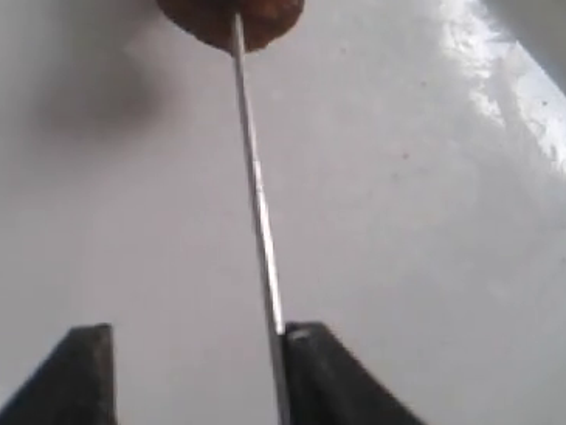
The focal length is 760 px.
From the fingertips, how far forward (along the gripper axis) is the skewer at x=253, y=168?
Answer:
~6.4 cm
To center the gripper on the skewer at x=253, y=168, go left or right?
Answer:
Right
